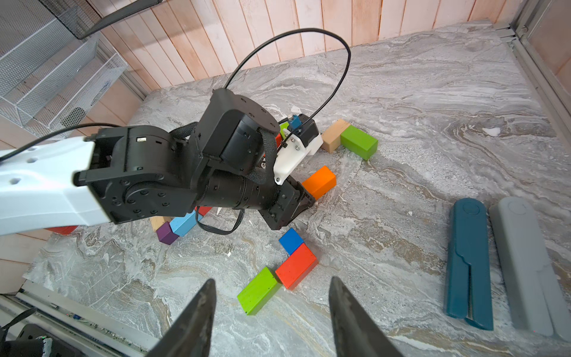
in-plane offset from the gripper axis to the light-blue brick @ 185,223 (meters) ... left by 0.184 and down by 0.176
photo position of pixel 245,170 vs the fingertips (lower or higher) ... higher
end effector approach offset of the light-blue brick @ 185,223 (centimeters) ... 26.2
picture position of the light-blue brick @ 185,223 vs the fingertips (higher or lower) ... higher
